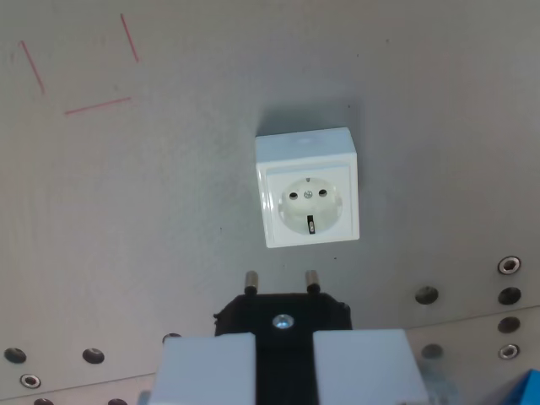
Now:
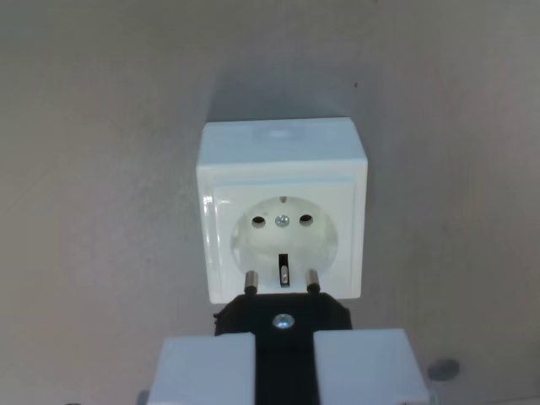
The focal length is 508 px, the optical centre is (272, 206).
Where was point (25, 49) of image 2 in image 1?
[145, 100]
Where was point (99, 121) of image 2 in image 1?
[190, 140]
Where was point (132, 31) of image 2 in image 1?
[209, 85]
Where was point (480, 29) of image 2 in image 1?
[424, 67]
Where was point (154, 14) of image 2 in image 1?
[222, 74]
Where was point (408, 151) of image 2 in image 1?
[387, 145]
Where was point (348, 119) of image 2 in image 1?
[346, 128]
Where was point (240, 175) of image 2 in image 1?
[282, 167]
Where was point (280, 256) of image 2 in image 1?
[308, 216]
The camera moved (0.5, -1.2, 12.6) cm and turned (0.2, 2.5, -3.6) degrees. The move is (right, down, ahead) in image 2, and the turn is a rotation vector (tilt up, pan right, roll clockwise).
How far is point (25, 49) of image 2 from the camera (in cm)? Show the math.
In image 1: (145, 100)
Lens distortion: small
Without the rotation = (145, 100) rotated by (-0.2, -2.5, 3.6) degrees = (128, 92)
Disparity in x = 128 - 25 = 103 px
Pixels from centre = 128 - 272 = -144 px
Depth = (focal length * move right - pixels from centre * move ahead) / disparity = (508 * 0.5 - (-144) * 12.6) / 103 = (254 - (-1814.4)) / 103 = 2068.4 / 103 = 20.1 cm
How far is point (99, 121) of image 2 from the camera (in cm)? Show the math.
In image 1: (190, 140)
Lens distortion: small
Without the rotation = (190, 140) rotated by (-0.2, -2.5, 3.6) degrees = (171, 136)
Disparity in x = 171 - 99 = 72 px
Pixels from centre = 171 - 272 = -101 px
Depth = (focal length * move right - pixels from centre * move ahead) / disparity = (508 * 0.5 - (-101) * 12.6) / 72 = (254 - (-1272.6)) / 72 = 1526.6 / 72 = 21.2 cm
